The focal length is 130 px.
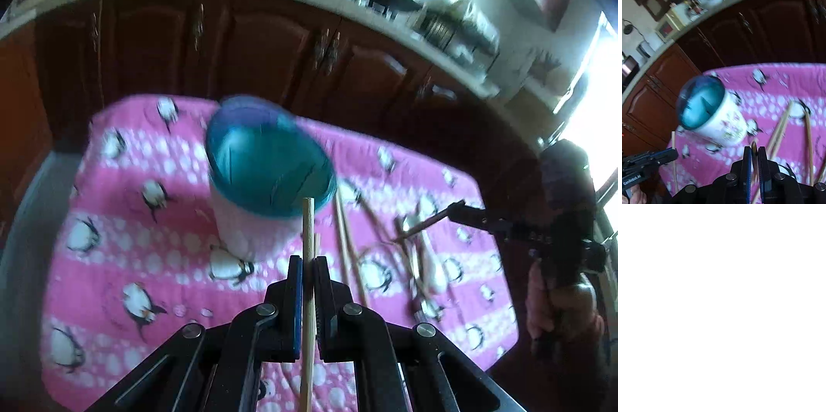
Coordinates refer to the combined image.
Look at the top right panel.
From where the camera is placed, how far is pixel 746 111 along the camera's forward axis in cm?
34.0

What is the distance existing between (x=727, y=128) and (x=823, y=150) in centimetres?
18.7

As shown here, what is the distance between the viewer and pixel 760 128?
280 mm

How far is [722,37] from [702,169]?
861 mm

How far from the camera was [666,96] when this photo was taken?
3.838 ft

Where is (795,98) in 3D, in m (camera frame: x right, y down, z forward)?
(0.160, -0.011, 0.264)

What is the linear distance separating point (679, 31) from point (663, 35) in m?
0.330

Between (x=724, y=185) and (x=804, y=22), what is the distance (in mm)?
737

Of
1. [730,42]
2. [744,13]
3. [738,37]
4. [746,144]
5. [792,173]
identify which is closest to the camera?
[792,173]

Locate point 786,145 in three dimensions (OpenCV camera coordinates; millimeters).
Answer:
(116, 83, 219)

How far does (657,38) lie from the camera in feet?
4.853

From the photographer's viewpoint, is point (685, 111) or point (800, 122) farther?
point (685, 111)

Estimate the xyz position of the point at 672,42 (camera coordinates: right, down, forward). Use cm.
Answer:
(-53.2, -58.4, 113.4)

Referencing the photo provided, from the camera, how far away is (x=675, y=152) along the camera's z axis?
0.196m

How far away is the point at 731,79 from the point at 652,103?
95.8cm

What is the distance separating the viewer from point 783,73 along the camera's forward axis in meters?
0.283

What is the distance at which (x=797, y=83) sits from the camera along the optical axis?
10.23 inches

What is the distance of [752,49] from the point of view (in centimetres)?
83.5

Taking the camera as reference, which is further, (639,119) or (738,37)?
(639,119)

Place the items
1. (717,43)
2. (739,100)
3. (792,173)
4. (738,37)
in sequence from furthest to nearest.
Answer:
1. (717,43)
2. (738,37)
3. (739,100)
4. (792,173)

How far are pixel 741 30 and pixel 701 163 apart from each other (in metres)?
0.774

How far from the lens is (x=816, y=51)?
0.574 meters

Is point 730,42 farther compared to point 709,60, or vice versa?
point 709,60
